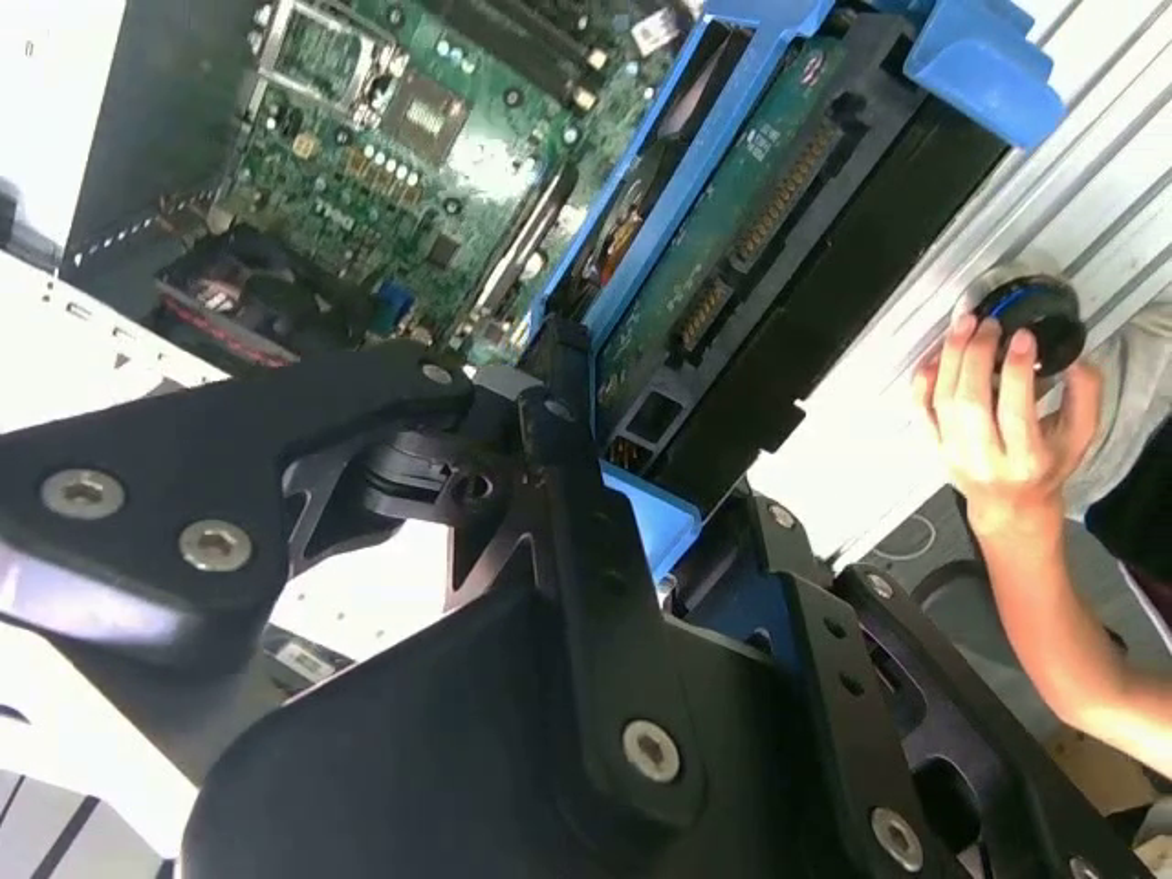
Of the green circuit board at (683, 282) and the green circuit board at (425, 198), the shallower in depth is the green circuit board at (683, 282).
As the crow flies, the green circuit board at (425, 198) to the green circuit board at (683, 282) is 36.2 centimeters.
